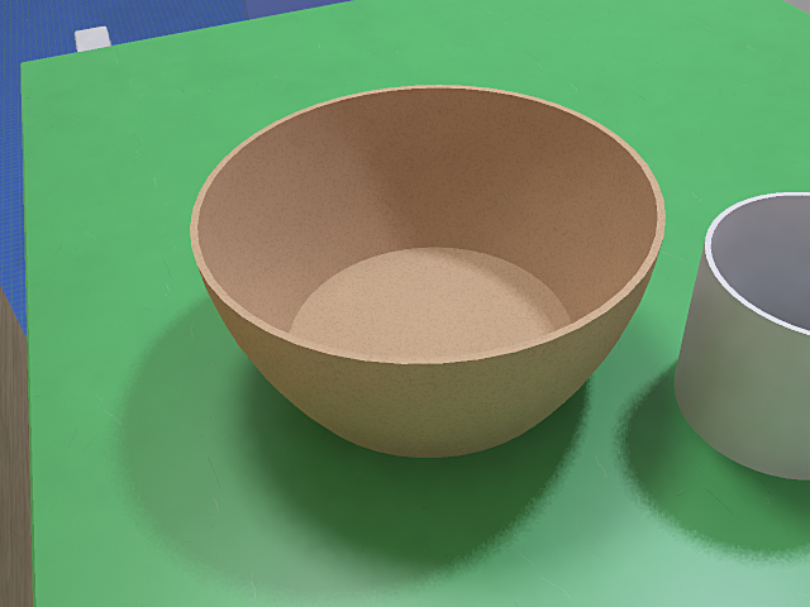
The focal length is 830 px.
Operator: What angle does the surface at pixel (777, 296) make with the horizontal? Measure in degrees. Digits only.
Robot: 89
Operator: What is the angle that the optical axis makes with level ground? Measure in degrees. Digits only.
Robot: 42
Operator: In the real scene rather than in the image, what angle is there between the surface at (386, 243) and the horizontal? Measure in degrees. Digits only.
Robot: 63
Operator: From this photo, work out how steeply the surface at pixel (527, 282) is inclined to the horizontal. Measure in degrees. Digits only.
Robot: 0
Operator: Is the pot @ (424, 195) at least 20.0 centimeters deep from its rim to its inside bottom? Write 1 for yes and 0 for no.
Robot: 0
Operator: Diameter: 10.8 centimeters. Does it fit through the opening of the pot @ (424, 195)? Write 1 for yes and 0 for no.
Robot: 1
